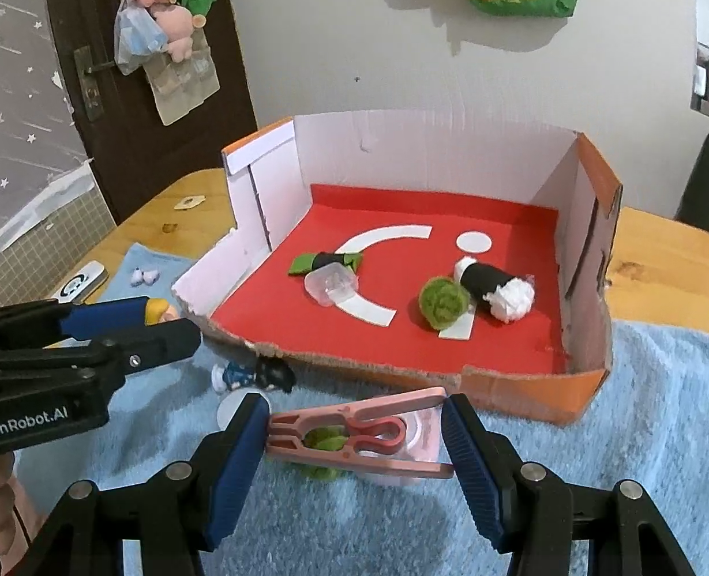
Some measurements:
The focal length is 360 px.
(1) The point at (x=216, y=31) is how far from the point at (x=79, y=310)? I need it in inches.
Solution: ~58.3 inches
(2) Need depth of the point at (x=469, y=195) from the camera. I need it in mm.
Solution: That's 314 millimeters.
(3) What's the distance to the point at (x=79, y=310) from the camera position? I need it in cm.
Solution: 14.5 centimeters, roughly.
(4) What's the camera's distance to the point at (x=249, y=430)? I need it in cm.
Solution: Its depth is about 9.1 centimeters.
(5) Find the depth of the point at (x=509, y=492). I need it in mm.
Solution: I'd say 62 millimeters.
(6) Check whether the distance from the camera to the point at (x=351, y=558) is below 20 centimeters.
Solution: yes
